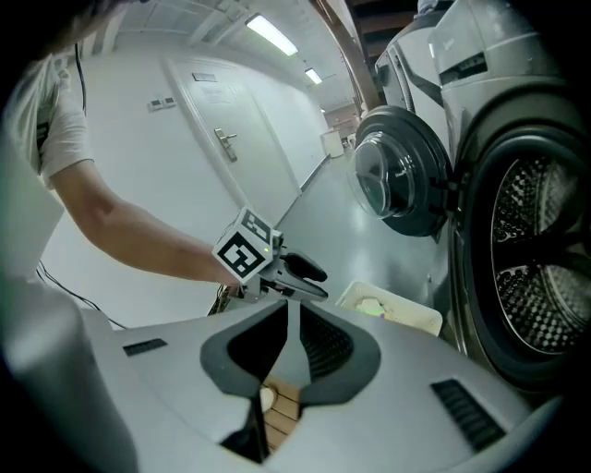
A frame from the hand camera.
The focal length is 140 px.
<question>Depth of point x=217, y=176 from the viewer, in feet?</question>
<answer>3.3</answer>
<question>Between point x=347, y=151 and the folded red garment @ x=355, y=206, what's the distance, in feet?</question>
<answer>Not found</answer>
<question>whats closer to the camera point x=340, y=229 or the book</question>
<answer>Not in this picture</answer>
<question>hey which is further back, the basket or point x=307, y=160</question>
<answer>point x=307, y=160</answer>
